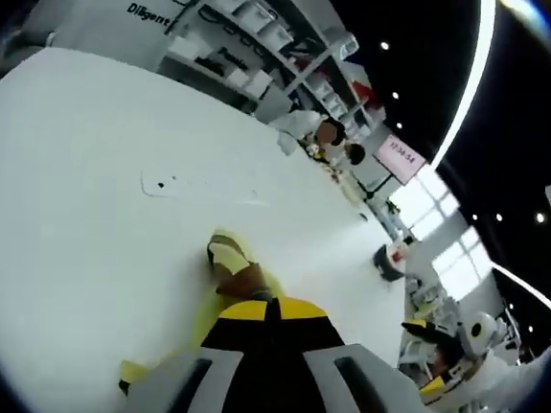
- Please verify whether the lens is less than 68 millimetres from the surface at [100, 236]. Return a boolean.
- False
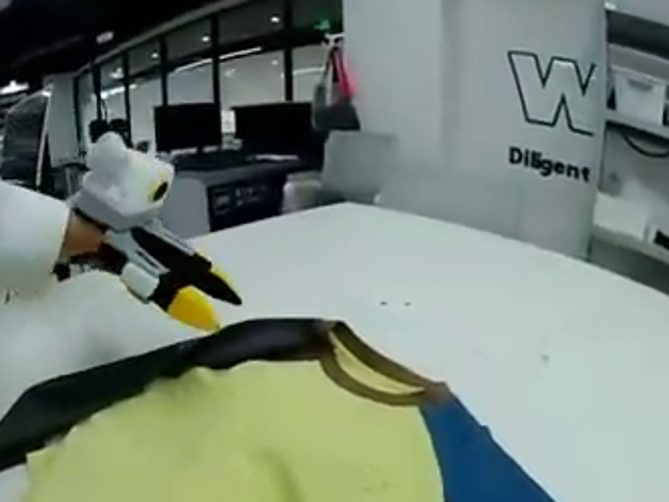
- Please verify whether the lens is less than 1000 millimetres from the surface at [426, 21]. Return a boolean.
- False
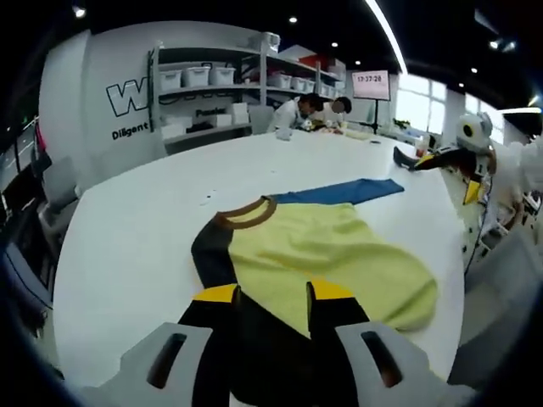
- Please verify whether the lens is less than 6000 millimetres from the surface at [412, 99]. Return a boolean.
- True
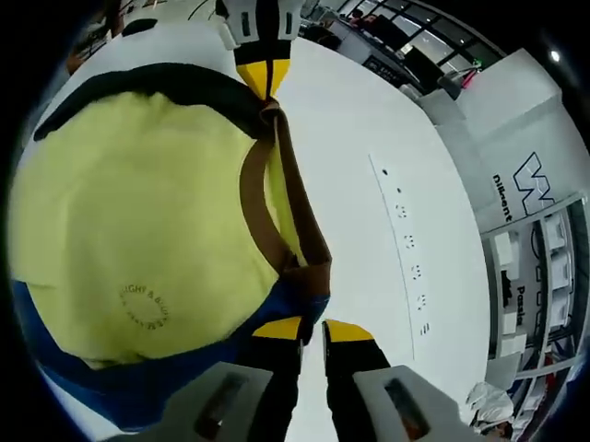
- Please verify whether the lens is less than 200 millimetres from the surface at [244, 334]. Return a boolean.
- True
